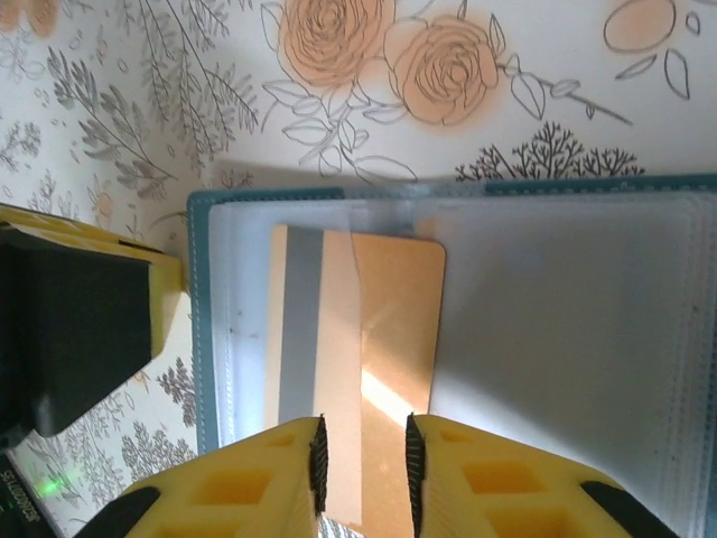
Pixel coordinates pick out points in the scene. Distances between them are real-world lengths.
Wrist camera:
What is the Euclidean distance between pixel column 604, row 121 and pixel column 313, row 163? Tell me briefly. About 8.1 cm.
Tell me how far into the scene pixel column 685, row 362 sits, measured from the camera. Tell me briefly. Depth: 9.3 cm.
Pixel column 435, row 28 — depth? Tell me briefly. About 11.3 cm.
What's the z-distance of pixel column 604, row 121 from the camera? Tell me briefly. Maybe 9.6 cm.
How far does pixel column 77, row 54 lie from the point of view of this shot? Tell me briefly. 19.9 cm or so.
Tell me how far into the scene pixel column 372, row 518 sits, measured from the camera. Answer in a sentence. I'd say 13.3 cm.
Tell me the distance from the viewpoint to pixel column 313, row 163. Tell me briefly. 13.8 cm or so.
